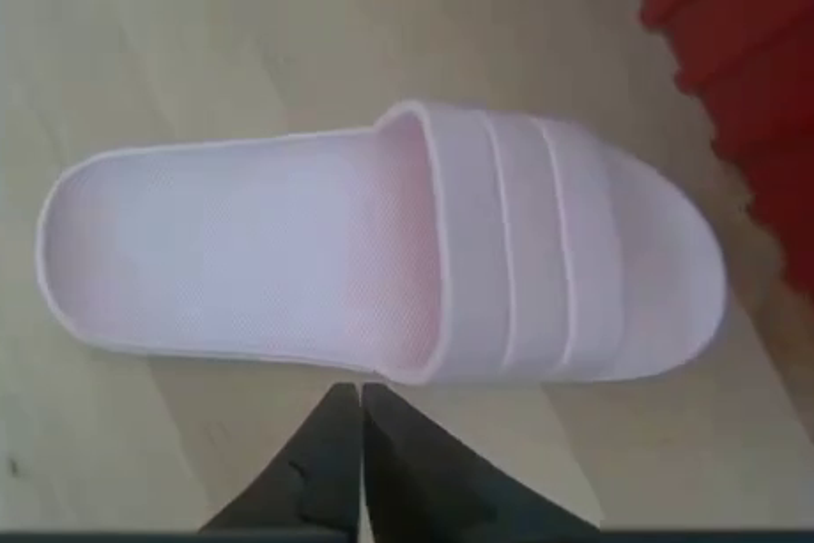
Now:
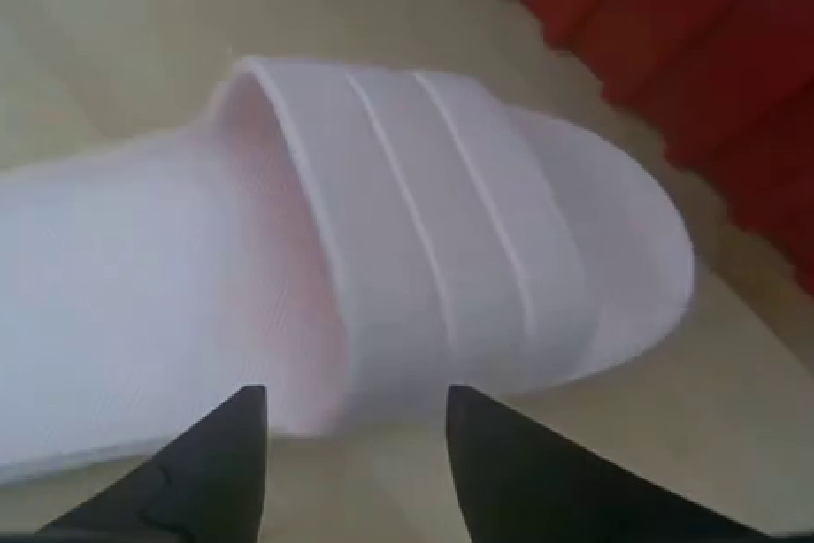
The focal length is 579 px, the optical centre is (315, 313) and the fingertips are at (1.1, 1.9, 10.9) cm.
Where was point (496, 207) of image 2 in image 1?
[574, 258]
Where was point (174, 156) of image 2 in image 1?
[345, 154]
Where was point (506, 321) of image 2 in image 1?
[553, 341]
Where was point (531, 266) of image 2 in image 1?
[585, 306]
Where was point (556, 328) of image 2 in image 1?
[587, 353]
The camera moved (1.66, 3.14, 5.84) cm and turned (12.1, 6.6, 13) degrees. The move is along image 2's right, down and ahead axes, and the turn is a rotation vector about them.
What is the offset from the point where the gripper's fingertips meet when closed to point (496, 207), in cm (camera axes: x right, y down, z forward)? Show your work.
Same point in image 1: (574, 258)
Lens distortion: small
Corrected for the turn = (574, 258) rotated by (-12.1, -6.6, -13) degrees = (492, 333)
Disparity in y = 333 - 207 = 126 px
Pixels from centre = 333 - 313 = 20 px
Depth = (focal length · move down - pixels from centre · move ahead) / disparity = (579 · 3.14 - 20 · 5.84) / 126 = (1818.06 - 116.8) / 126 = 1701.26 / 126 = 13.5 cm
Right of the camera = (x - centre x) · depth / focal length = (496 - 315) · 13.5 / 579 = 4.2 cm
Down from the camera = (y - centre y) · depth / focal length = (207 - 313) · 13.5 / 579 = -2.5 cm
From the fingertips = (right, down, depth) - fingertips = (4.2, -2.5, 13.5) - (1.1, 1.9, 10.9) = (3.1, -4.4, 2.6) cm
Is that point where the fingertips would close? no
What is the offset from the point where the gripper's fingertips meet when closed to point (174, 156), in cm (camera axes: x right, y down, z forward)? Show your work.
Same point in image 1: (345, 154)
Lens distortion: small
Corrected for the turn = (345, 154) rotated by (-12.1, -6.6, -13) degrees = (257, 284)
Disparity in y = 284 - 156 = 128 px
Pixels from centre = 284 - 313 = -29 px
Depth = (focal length · move down - pixels from centre · move ahead) / disparity = (579 · 3.14 - (-29) · 5.84) / 128 = (1818.06 - (-169.36)) / 128 = 1987.42 / 128 = 15.5 cm
Right of the camera = (x - centre x) · depth / focal length = (174 - 315) · 15.5 / 579 = -3.8 cm
Down from the camera = (y - centre y) · depth / focal length = (156 - 313) · 15.5 / 579 = -4.2 cm
From the fingertips = (right, down, depth) - fingertips = (-3.8, -4.2, 15.5) - (1.1, 1.9, 10.9) = (-4.9, -6.1, 4.6) cm
Is that point where the fingertips would close? no
